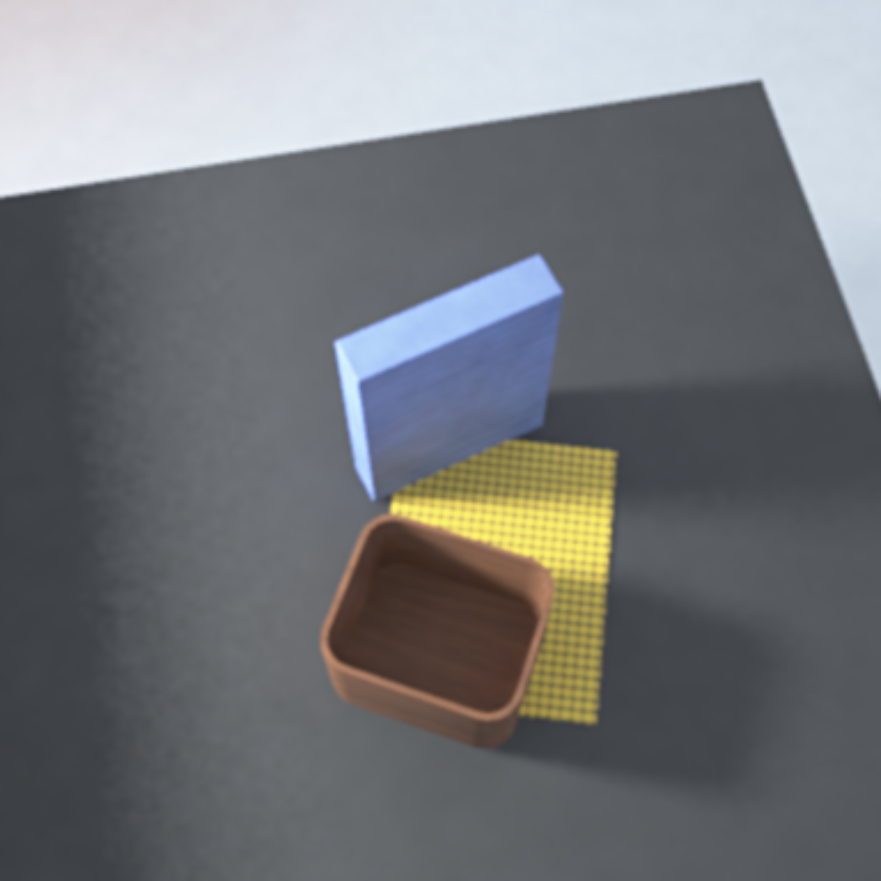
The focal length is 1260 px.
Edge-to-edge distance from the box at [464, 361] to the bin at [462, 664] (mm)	63 mm
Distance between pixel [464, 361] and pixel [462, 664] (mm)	289 mm
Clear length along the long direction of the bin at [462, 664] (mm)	165 mm
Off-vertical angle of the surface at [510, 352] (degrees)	0°
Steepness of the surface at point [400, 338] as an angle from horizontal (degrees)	0°
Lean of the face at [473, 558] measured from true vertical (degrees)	0°
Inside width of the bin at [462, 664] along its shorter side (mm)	136 mm
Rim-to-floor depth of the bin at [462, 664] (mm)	115 mm
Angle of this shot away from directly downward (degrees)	25°
